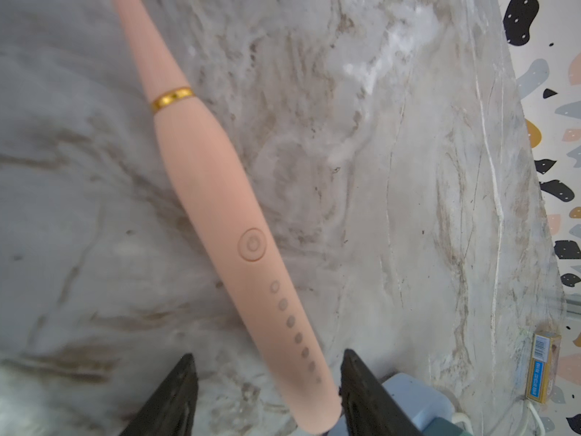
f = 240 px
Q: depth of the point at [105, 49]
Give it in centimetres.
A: 7.2 centimetres
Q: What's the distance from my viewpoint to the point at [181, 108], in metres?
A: 0.070 metres
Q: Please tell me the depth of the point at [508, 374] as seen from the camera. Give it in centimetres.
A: 33.5 centimetres
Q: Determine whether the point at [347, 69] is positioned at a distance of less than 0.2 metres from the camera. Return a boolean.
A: true
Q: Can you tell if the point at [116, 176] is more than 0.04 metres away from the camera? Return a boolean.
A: true
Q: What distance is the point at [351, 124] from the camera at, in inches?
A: 5.5 inches
